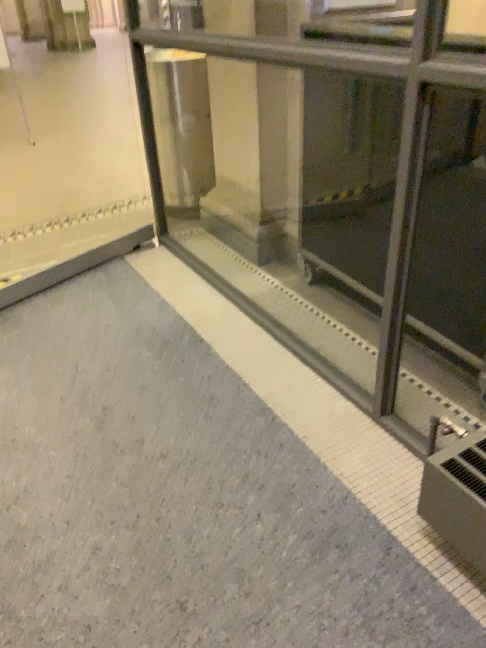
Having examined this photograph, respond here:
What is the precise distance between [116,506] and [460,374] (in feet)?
4.35

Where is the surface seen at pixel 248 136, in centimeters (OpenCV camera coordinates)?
(3, -97, 288)

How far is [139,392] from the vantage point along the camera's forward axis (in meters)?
2.04

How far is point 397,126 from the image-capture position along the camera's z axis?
193 cm

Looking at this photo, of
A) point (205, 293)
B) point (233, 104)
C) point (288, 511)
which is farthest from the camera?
point (233, 104)

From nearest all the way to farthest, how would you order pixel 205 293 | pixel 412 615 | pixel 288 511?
pixel 412 615
pixel 288 511
pixel 205 293

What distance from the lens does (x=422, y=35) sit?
49.0 inches

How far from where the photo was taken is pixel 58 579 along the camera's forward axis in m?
1.41

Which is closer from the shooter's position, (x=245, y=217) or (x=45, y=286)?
(x=45, y=286)

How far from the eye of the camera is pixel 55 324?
8.20 feet

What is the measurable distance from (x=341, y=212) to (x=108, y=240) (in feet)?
4.93

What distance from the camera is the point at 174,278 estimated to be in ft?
9.22

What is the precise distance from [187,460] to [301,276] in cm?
136

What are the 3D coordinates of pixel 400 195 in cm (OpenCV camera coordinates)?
(43, -33, 145)

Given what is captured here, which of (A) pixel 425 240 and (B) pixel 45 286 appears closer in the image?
(A) pixel 425 240

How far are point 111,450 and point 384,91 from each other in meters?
1.59

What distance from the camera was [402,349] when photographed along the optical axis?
2248 mm

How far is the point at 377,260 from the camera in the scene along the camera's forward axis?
1836 millimetres

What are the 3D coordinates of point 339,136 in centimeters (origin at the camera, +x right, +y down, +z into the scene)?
(41, -76, 227)

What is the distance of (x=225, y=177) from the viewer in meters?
3.26

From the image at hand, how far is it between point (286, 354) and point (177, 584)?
1.03 meters

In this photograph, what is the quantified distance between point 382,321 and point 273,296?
909mm

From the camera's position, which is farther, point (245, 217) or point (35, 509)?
point (245, 217)
